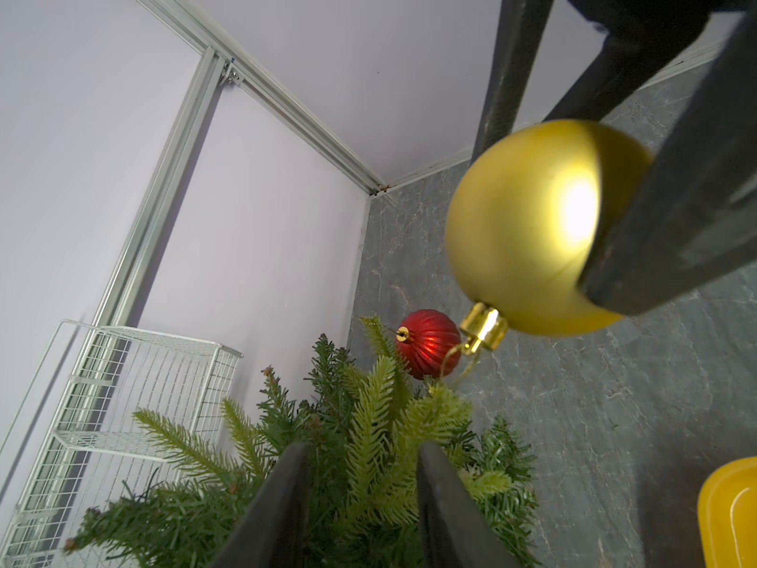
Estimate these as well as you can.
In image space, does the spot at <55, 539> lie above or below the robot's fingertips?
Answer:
below
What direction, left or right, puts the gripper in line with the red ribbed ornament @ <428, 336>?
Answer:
right
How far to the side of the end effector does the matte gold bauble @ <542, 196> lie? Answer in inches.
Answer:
1.7in to the right
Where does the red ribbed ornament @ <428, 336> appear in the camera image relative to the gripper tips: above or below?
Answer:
above
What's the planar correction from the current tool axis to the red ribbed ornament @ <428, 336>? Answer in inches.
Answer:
2.3in to the right / 2.6in down
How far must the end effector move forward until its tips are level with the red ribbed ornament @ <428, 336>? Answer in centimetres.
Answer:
~15.0cm
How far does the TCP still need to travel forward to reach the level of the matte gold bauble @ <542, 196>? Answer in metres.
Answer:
~0.011m
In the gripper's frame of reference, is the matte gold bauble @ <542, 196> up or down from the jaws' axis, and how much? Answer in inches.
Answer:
2.8in up
